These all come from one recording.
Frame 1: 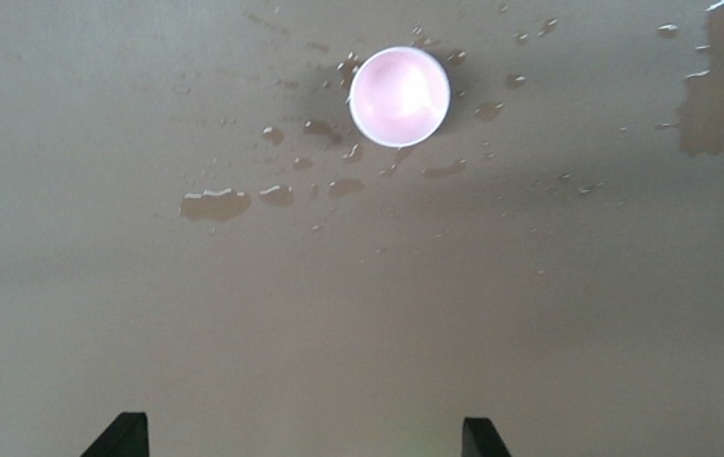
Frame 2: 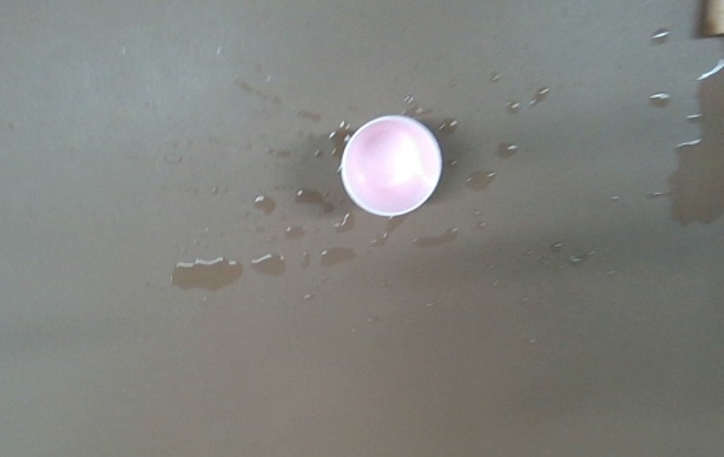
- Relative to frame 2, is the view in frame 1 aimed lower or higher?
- lower
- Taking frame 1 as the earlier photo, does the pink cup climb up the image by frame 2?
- no
